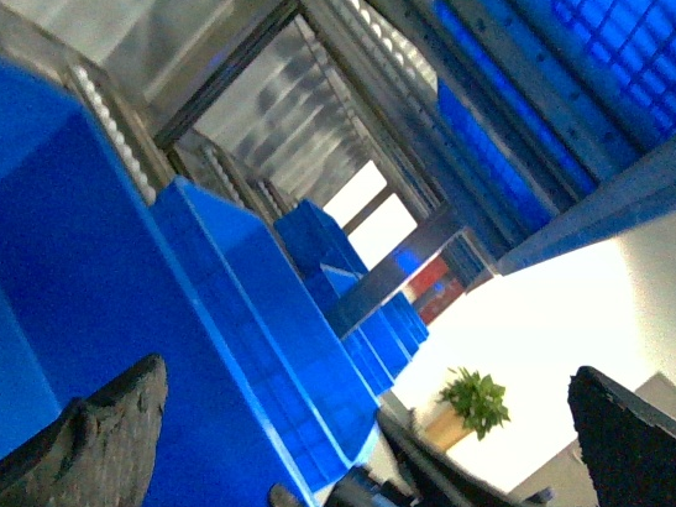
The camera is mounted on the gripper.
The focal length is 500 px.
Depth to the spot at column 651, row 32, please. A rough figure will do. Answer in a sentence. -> It's roughly 287 mm from the lens.
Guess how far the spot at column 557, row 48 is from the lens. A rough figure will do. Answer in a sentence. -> The depth is 364 mm.
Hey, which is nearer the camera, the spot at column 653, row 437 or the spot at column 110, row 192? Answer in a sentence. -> It looks like the spot at column 653, row 437 is nearer.
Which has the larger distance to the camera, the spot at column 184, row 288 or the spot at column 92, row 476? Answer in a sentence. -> I'd go with the spot at column 184, row 288.
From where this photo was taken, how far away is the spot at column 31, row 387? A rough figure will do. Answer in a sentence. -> It's roughly 414 mm from the lens.
